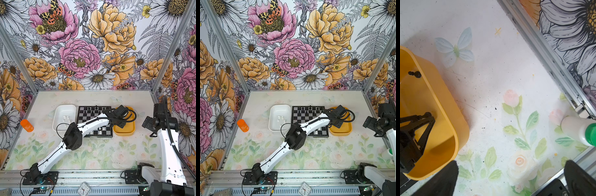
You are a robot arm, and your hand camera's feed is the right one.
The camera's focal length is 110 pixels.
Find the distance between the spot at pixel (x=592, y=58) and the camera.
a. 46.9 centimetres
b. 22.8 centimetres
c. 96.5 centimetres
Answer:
b
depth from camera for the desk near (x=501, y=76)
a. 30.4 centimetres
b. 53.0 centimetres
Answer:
a
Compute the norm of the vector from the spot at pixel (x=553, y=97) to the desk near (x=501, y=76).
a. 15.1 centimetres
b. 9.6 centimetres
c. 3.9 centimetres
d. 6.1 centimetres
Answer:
a
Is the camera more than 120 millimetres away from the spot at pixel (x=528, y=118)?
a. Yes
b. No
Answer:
a
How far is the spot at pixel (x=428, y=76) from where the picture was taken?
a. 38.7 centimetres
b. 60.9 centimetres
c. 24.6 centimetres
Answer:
c
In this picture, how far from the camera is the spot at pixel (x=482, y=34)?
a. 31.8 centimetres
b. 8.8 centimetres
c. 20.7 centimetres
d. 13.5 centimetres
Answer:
a
